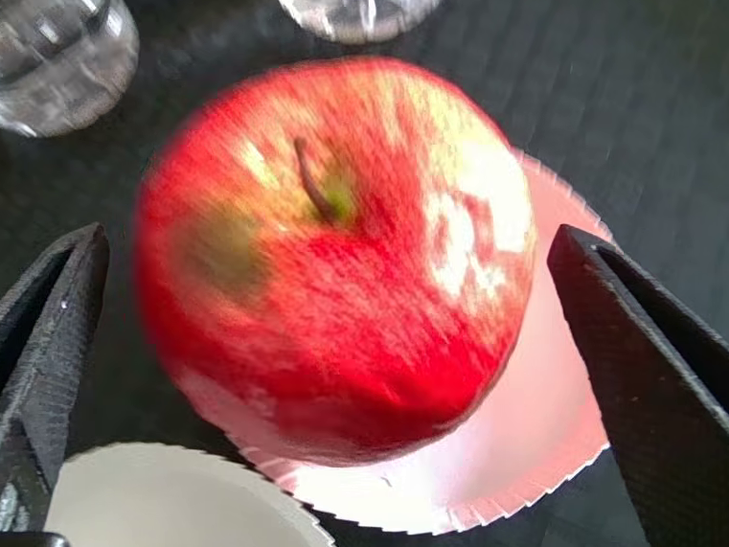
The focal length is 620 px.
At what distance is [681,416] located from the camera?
0.284ft

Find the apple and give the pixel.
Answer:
[337, 261]

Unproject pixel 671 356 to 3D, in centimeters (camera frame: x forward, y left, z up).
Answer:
(9.0, -4.1, -1.1)

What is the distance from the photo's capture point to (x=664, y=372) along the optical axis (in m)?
0.090

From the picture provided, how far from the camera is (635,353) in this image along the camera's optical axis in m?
0.097

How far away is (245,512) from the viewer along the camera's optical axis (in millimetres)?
135

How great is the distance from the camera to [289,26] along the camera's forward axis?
8.63 inches

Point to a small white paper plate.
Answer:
(528, 462)

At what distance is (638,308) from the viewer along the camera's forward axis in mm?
100

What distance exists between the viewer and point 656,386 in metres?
0.092

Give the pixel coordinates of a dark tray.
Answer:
[720,59]

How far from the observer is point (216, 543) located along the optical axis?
135 millimetres
